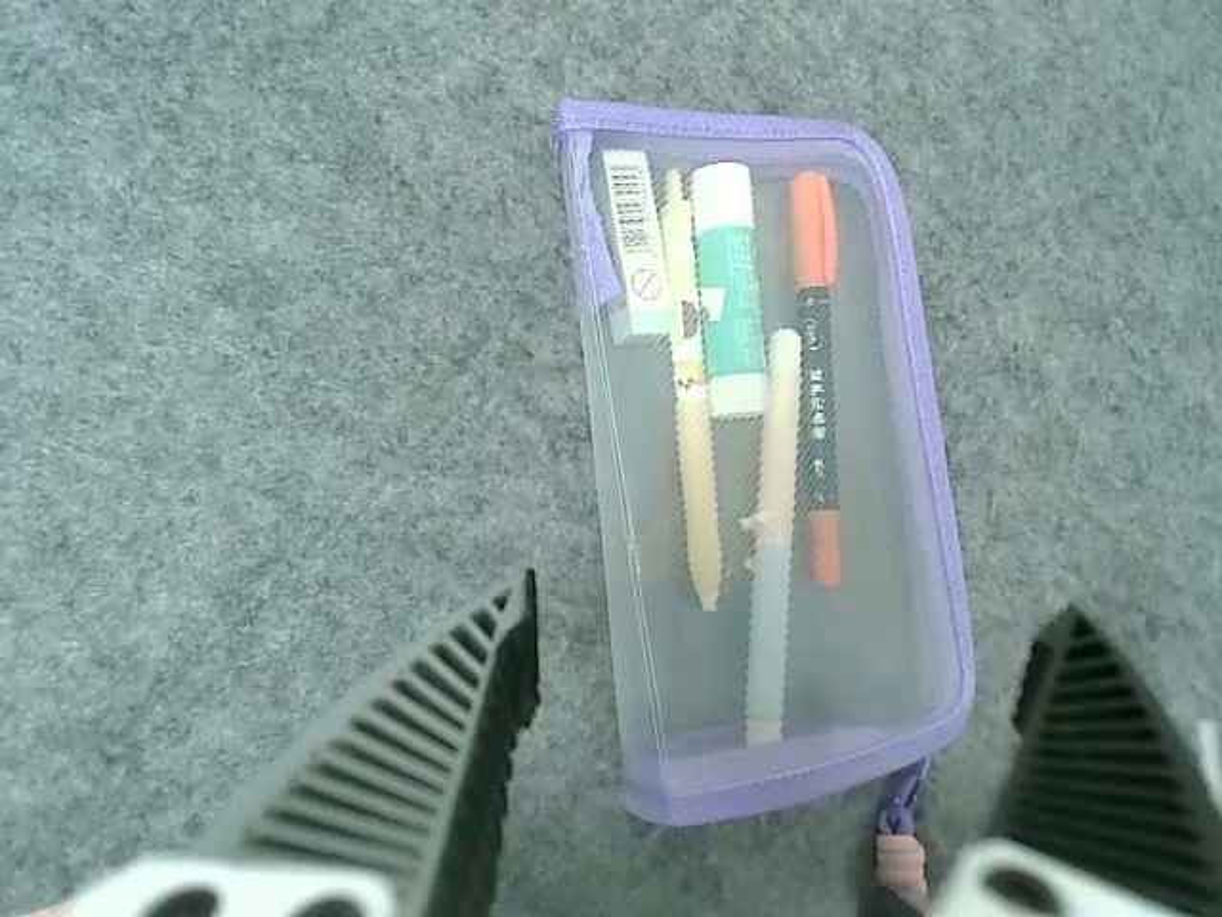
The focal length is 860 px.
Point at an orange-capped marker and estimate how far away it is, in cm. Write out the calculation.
Location: (812, 211)
Opposite edges: (813, 172), (818, 583)
Size in pixels = √((818 - 813)² + (583 - 172)²) = 411 px
Real size ≈ 14.3 cm
Depth = focal length · real size / size in pixels = 860 · 14.3 / 411 = 29.9 cm
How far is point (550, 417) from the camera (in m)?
0.27
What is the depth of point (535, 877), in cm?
26.0
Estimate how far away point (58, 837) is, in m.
0.23
